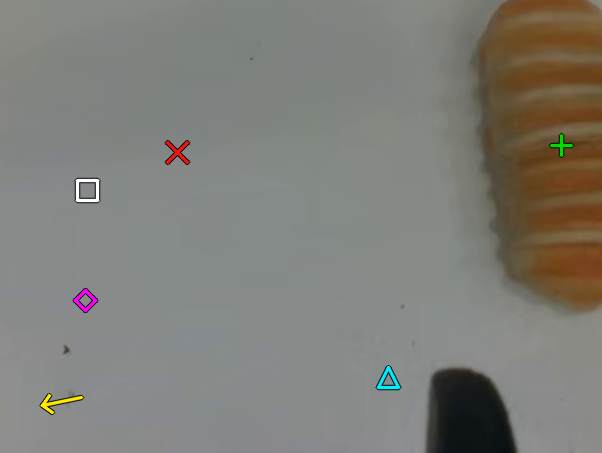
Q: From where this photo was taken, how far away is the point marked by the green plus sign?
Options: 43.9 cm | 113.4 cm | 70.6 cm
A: 43.9 cm
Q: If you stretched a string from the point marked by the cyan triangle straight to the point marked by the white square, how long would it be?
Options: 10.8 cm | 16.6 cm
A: 16.6 cm
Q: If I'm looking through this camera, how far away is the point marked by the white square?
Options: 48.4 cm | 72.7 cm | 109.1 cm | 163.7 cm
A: 48.4 cm
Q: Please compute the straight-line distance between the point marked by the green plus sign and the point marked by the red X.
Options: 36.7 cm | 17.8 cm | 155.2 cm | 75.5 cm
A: 17.8 cm
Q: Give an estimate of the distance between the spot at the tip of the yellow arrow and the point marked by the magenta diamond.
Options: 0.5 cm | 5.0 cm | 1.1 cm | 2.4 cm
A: 5.0 cm
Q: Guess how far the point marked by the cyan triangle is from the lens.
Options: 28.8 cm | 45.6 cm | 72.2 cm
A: 45.6 cm
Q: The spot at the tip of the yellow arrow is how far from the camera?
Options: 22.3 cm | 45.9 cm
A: 45.9 cm
